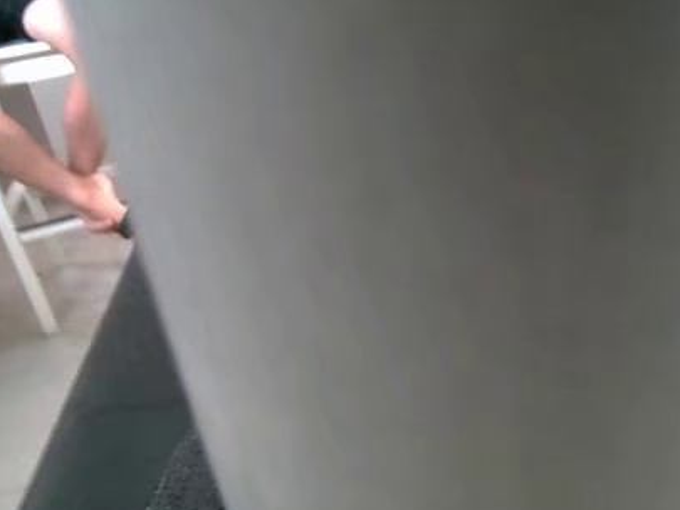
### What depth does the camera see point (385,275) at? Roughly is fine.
43 mm.

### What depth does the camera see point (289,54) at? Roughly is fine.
38 mm.

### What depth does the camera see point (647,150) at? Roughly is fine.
37 mm.

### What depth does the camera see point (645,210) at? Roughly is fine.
39 mm.

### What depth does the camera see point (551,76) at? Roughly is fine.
36 mm.

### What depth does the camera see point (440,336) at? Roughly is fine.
44 mm.

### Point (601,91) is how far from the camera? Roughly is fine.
36 mm.

